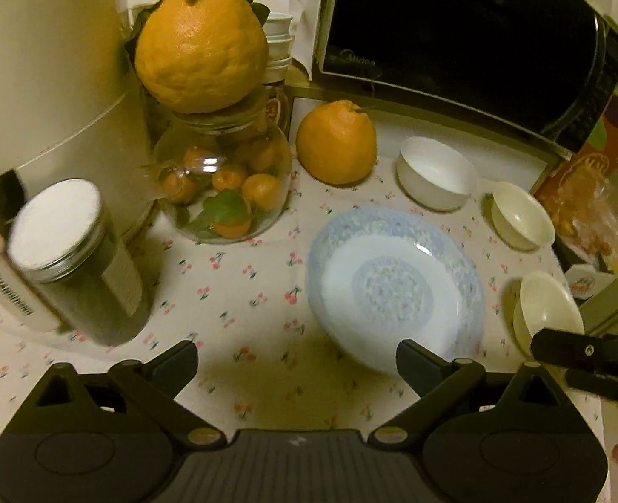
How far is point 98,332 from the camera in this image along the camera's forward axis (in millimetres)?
193

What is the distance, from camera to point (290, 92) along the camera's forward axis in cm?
37.1

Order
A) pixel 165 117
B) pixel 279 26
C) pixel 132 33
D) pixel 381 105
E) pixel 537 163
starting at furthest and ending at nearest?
pixel 537 163
pixel 381 105
pixel 165 117
pixel 279 26
pixel 132 33

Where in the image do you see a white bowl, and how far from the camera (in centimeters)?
(435, 172), 40.5 centimeters

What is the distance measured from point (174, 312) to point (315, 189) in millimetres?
204

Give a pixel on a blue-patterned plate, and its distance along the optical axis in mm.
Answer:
(392,287), 287 mm

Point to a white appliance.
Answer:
[44,86]

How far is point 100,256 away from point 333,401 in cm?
19.1

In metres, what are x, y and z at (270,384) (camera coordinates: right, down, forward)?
(-0.028, 0.099, 0.220)

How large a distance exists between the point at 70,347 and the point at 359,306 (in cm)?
25.7

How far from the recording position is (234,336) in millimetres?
239

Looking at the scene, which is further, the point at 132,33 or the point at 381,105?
the point at 381,105

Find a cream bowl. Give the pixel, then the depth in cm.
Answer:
[520,215], 39.2 cm

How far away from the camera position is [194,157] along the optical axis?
243mm

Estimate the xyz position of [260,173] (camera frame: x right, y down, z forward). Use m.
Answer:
(-0.046, -0.075, 0.294)

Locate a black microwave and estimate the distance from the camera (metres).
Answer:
[469,56], 0.275 metres

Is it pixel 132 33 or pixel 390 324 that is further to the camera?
pixel 390 324

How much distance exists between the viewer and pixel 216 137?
23.3 centimetres

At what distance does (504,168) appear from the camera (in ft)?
1.509

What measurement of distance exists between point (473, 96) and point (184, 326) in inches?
15.87

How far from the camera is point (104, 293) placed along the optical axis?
172mm

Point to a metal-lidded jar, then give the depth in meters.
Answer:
(70, 261), 0.136 meters

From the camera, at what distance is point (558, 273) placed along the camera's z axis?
35.2cm
